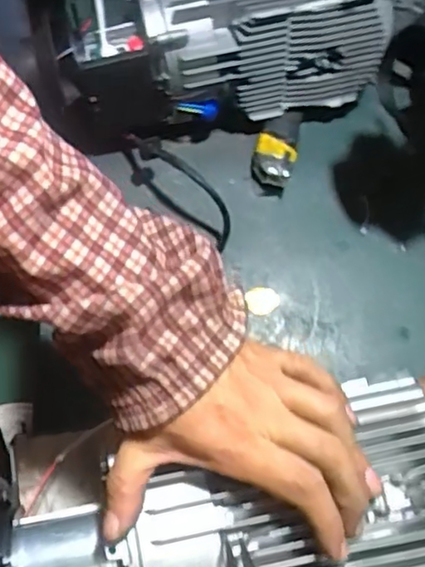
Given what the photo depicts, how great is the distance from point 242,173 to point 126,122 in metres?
0.123

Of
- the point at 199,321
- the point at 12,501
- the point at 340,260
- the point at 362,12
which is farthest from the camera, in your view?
the point at 340,260

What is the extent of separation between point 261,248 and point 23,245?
1.118ft

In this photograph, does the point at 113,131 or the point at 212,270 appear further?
the point at 113,131

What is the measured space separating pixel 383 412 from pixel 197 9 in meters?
0.350

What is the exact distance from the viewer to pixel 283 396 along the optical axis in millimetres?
347

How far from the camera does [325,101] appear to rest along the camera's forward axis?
0.607 m

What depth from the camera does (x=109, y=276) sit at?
0.299 metres

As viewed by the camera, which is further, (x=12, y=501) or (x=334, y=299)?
(x=334, y=299)

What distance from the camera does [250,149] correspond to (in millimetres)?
618

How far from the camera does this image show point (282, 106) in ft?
1.976

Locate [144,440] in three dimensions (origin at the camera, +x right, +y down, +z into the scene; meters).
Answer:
(-0.037, 0.083, 0.340)

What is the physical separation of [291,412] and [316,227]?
294mm

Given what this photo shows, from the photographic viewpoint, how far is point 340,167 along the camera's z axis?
2.021 ft

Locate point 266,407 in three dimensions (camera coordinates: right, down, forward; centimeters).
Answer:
(2.8, 6.5, 34.6)

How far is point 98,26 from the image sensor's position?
56.5 cm

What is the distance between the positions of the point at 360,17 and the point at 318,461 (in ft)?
1.264

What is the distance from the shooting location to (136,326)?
0.988 ft

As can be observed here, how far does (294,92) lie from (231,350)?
1.109 feet

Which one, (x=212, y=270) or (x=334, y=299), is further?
(x=334, y=299)

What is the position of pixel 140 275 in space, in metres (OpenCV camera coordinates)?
(-0.035, -0.004, 0.306)

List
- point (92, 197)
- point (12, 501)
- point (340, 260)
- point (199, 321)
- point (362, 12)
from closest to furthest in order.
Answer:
point (92, 197), point (199, 321), point (12, 501), point (362, 12), point (340, 260)

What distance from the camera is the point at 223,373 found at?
1.098 feet
